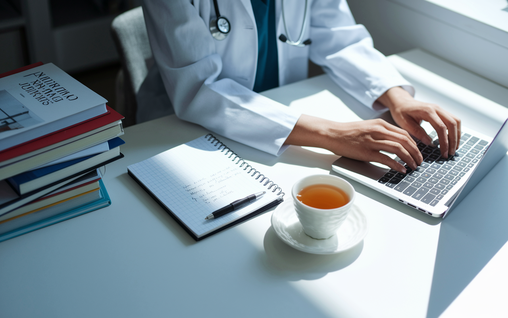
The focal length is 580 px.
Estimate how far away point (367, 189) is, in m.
1.020
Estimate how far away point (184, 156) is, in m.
1.058
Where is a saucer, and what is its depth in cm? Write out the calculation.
Position in the image: (314, 245)
Edge pixels: (272, 225), (365, 235)
Size in the image = sqrt((365 - 272)^2 + (235 - 225)^2) = 94 px
Actual size ≈ 14.8 cm
Distance from the camera = focal length * actual size / size in the image = 580 * 14.8 / 94 = 91.3 cm
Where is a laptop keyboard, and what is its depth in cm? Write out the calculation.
Position in the image: (436, 170)
Edge pixels: (395, 190), (488, 143)
Size in the image = sqrt((488 - 395)^2 + (190 - 143)^2) = 104 px
Actual size ≈ 18.6 cm
Distance from the camera = focal length * actual size / size in the image = 580 * 18.6 / 104 = 103.7 cm
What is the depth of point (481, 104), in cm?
128.7
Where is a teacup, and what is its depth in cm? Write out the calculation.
Position in the image: (322, 216)
Edge pixels: (316, 238), (328, 174)
Size in the image = sqrt((328 - 316)^2 + (238 - 174)^2) = 65 px
Actual size ≈ 9.8 cm
Distance from the camera = focal length * actual size / size in the image = 580 * 9.8 / 65 = 87.4 cm
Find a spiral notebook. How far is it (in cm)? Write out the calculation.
Position in the image: (204, 184)
Edge pixels: (127, 169), (281, 199)
Size in the image = sqrt((281 - 127)^2 + (199 - 169)^2) = 157 px
Actual size ≈ 27.3 cm
Distance from the camera = focal length * actual size / size in the image = 580 * 27.3 / 157 = 100.9 cm
